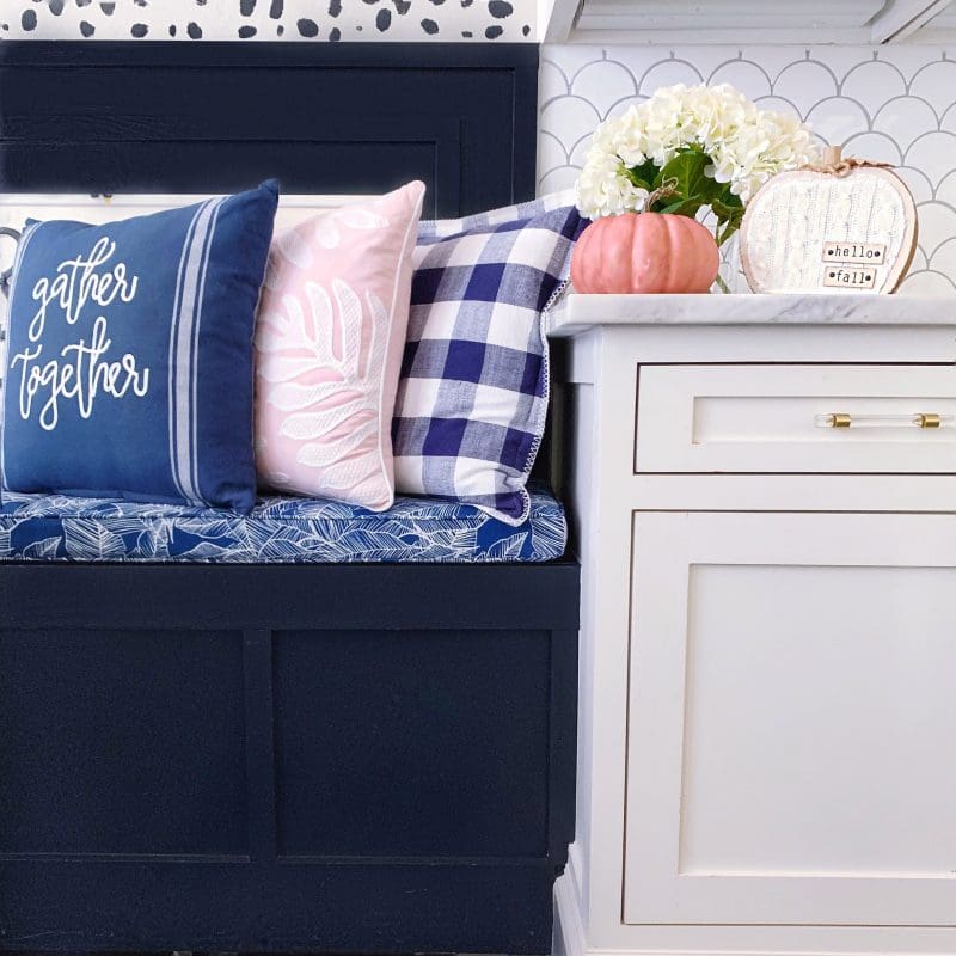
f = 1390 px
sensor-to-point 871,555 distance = 1.79 meters.
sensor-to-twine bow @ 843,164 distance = 1.87 meters.
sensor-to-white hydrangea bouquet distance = 2.00 meters.
